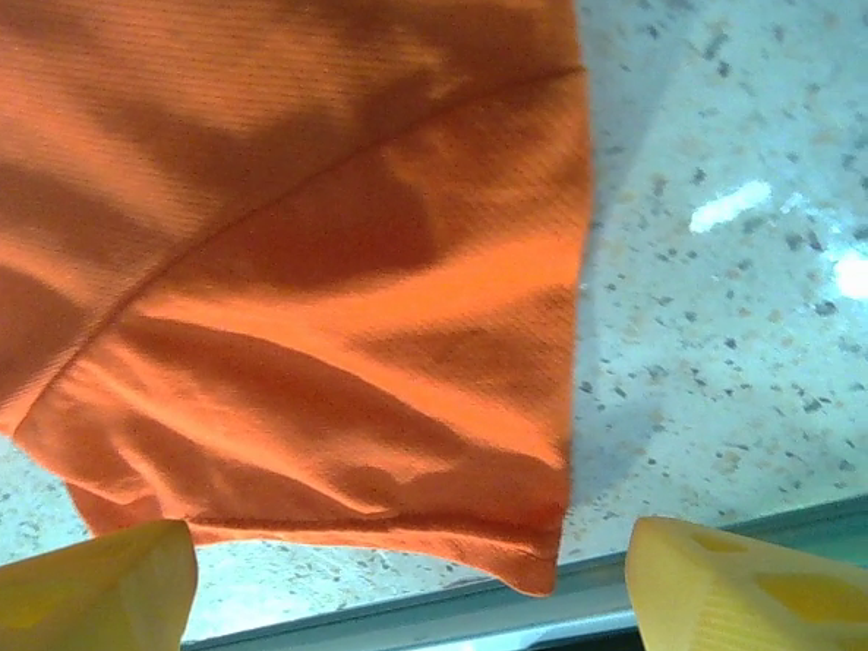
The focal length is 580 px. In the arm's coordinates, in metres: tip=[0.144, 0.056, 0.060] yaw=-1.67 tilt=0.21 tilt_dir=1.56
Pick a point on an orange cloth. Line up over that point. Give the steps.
Orange cloth: at (258, 224)
Where the gripper would land: (451, 389)
Error right in the picture ≈ -0.045 m
Error up in the picture ≈ 0.038 m
Picture right, in the arm's axes = (cos(yaw), sin(yaw)) = (cos(-1.67), sin(-1.67)) = (-0.099, -0.995)
Picture up, in the arm's axes = (-sin(yaw), cos(yaw)) = (0.995, -0.099)
Move = error right × picture right + error up × picture up = -0.045 × (-0.099, -0.995) + 0.038 × (0.995, -0.099) = (0.042, 0.041) m
New position = tip + move = (0.144, 0.056) + (0.042, 0.041) = (0.186, 0.097) m
Distance to move = √(0.042² + 0.041²) = 0.059 m
Lined up before moving (within 0.02 m)? 0.059 ≥ 0.02, so no
